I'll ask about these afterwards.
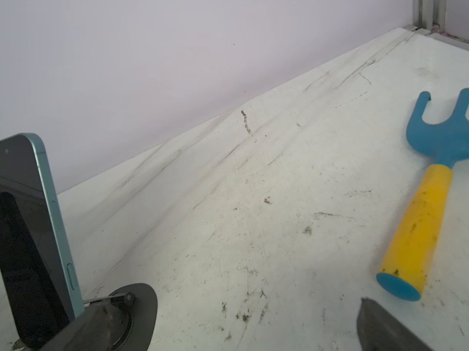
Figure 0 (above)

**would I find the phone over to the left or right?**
Left

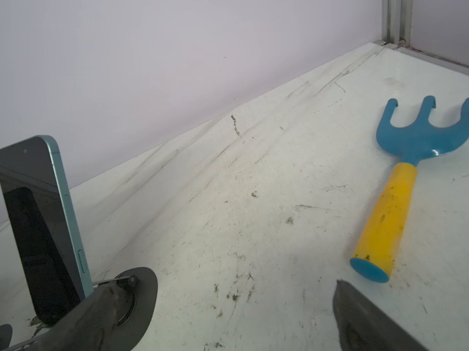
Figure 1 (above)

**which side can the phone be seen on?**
Left

